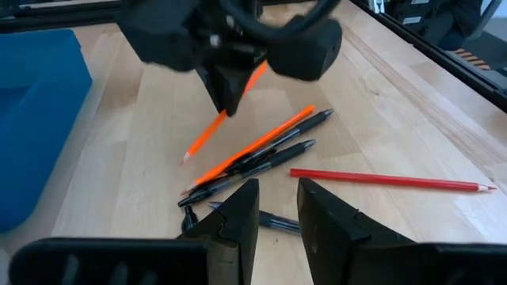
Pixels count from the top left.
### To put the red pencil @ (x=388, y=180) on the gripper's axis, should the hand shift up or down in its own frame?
Down

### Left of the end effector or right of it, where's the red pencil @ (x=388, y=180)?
Right

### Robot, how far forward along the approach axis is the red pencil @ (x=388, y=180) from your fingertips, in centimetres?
About 10.5 cm

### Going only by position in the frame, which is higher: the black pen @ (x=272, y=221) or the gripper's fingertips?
The gripper's fingertips

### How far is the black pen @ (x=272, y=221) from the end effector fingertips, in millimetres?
About 100 mm

